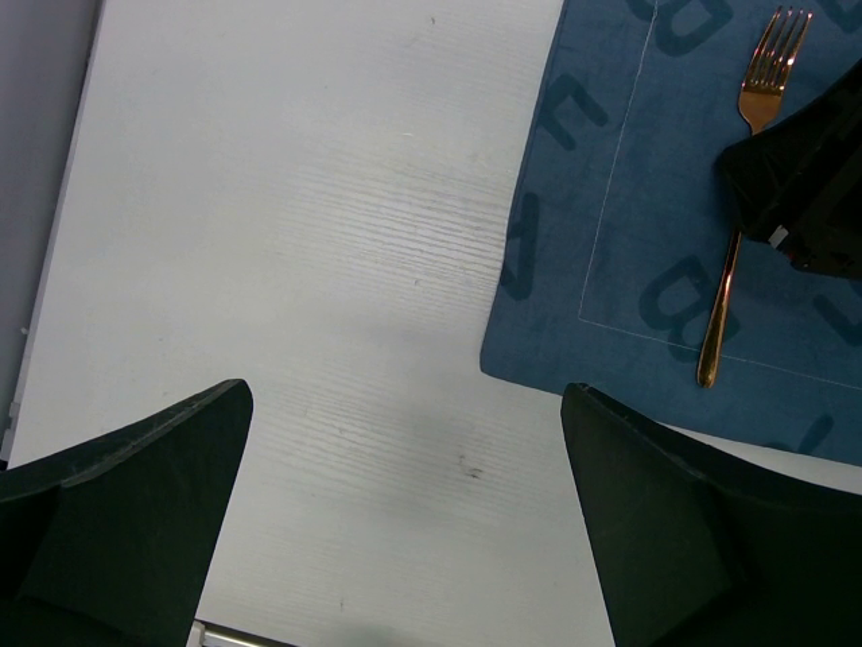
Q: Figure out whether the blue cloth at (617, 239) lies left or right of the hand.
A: Right.
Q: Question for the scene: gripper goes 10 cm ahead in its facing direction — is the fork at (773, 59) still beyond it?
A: Yes.
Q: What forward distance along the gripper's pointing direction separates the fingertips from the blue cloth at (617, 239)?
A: 15.4 cm.
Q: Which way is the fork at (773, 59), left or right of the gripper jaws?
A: Right.
